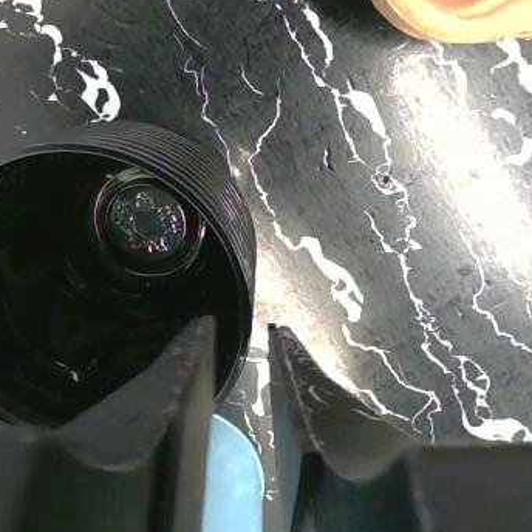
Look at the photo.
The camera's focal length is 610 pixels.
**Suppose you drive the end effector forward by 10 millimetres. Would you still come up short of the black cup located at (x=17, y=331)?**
Yes.

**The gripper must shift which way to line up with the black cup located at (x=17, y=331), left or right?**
Left.

